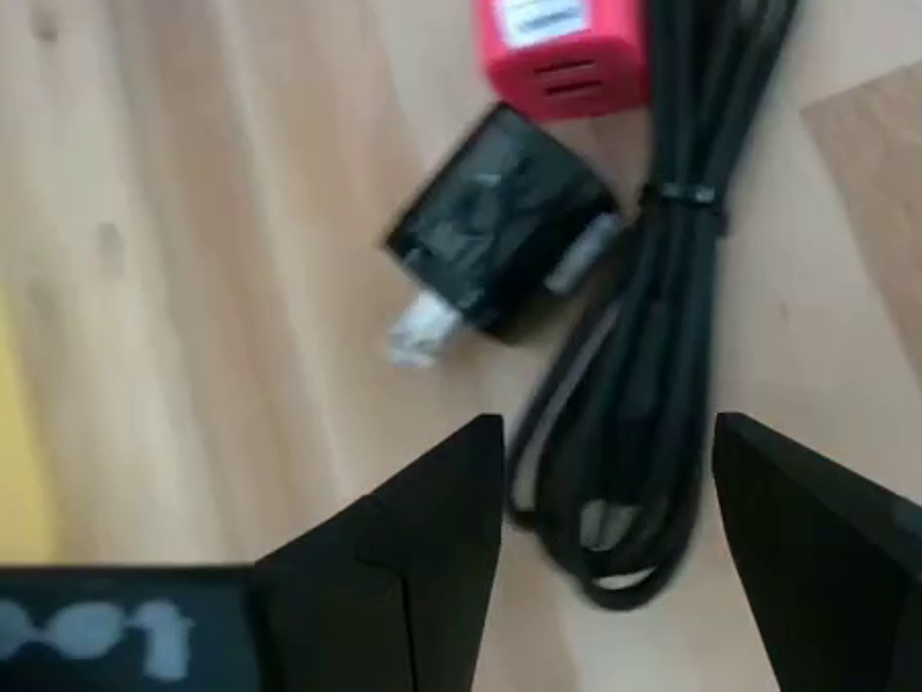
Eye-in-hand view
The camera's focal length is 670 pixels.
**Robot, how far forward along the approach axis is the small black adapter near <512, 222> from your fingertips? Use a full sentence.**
In the pointing direction, the distance still to close between the jaws and the small black adapter near <512, 222> is 2.8 cm.

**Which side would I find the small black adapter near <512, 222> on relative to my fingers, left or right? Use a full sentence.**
The small black adapter near <512, 222> is positioned to the gripper's left.

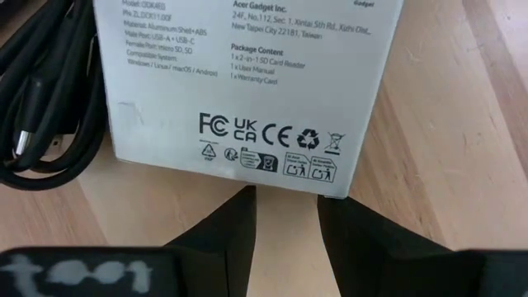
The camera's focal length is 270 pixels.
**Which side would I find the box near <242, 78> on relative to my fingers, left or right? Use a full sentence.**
The box near <242, 78> is positioned to the gripper's left.

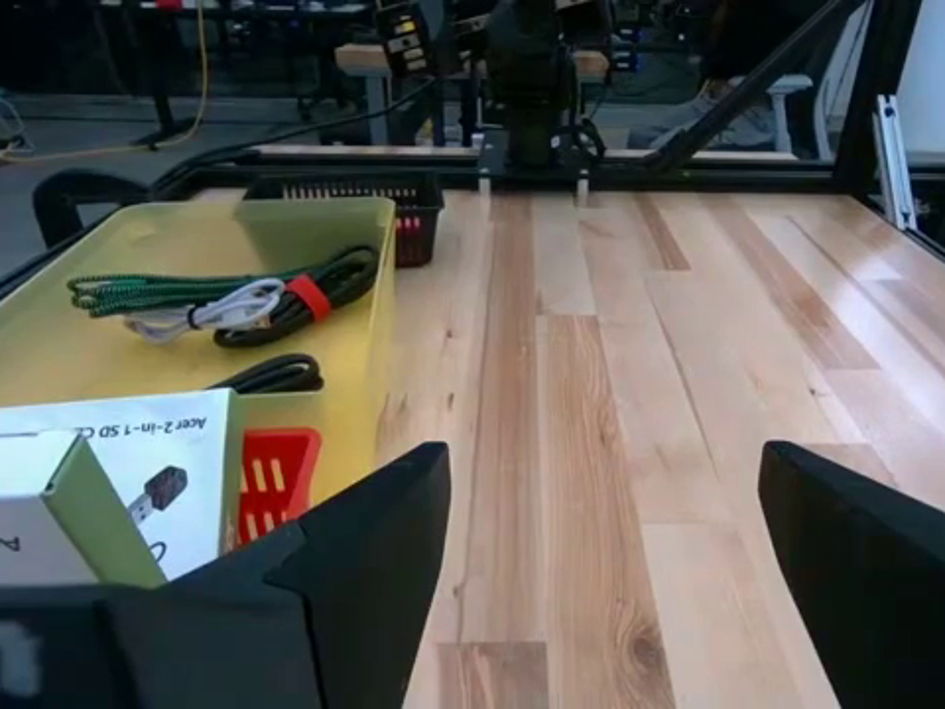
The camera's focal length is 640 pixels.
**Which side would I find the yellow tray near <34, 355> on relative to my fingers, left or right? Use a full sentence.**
The yellow tray near <34, 355> is positioned to the gripper's left.

